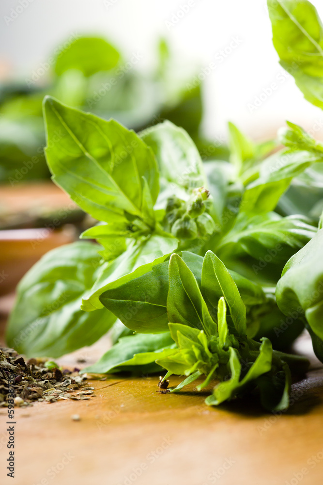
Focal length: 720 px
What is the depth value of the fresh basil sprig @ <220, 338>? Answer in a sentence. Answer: From where the picture was taken, the fresh basil sprig @ <220, 338> is about 23.3 centimetres away.
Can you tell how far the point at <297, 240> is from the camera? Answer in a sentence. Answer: The distance between the lens and the point at <297, 240> is 26.6 centimetres.
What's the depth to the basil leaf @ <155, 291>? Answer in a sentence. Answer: The basil leaf @ <155, 291> lies at roughly 24.3 centimetres from the camera.
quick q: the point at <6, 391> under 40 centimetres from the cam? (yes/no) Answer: yes
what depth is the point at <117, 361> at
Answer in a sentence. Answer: In this image, the depth of the point at <117, 361> is roughly 27.5 centimetres.
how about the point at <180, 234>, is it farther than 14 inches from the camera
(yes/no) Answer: no
